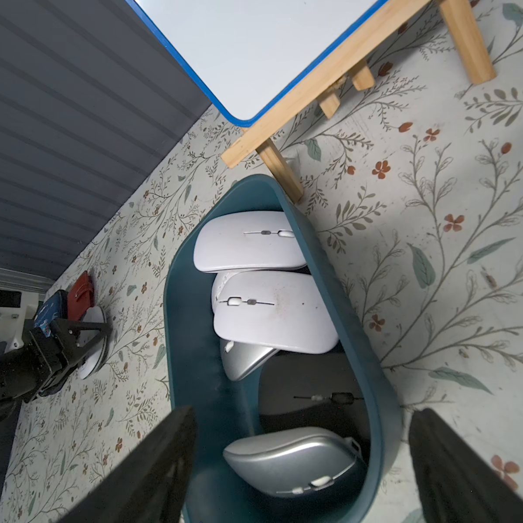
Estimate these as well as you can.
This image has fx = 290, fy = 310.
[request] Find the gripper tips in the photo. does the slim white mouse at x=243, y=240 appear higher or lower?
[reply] higher
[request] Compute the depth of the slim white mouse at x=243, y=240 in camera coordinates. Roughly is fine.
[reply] 26 cm
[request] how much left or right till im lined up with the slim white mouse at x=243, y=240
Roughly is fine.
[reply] left by 6 cm
